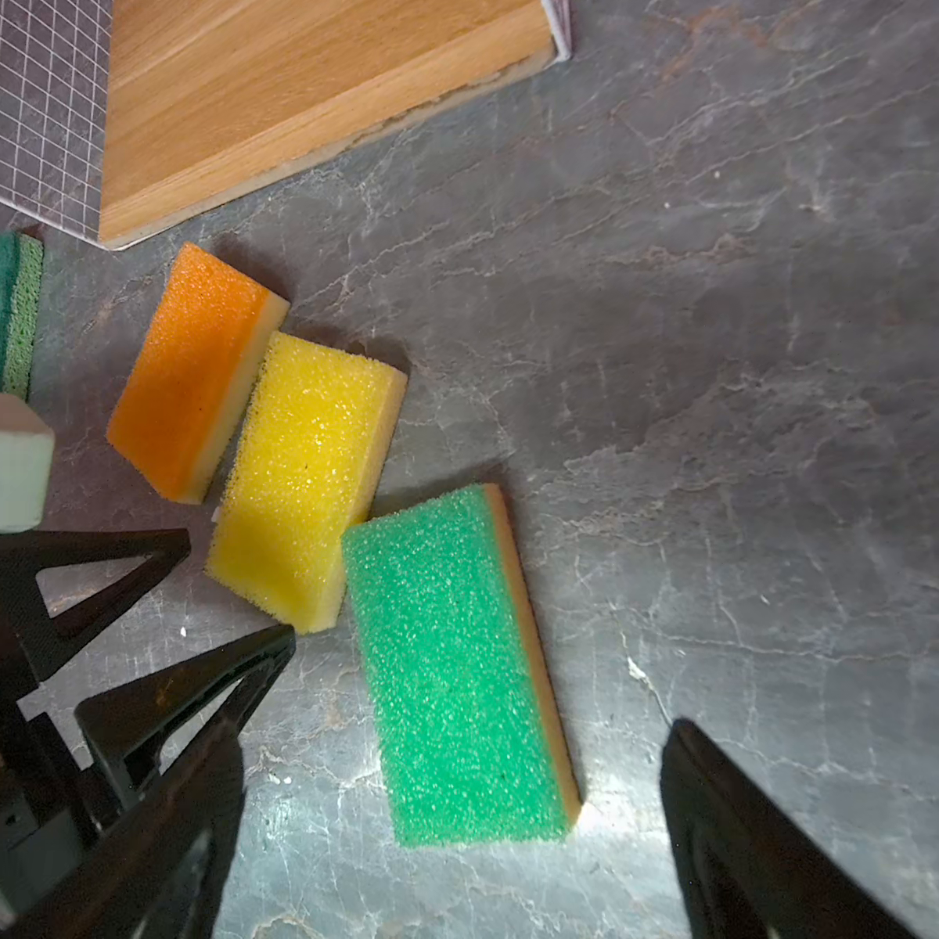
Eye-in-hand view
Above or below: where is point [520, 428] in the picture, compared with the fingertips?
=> above
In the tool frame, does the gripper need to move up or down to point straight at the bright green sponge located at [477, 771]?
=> down
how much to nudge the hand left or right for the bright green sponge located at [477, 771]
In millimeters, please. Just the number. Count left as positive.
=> -13
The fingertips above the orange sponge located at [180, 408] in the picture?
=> no
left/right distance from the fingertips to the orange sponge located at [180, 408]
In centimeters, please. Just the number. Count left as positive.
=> 13.6
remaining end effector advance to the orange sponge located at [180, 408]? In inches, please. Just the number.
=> 7.8
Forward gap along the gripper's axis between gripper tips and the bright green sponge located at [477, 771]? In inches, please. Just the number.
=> 2.3
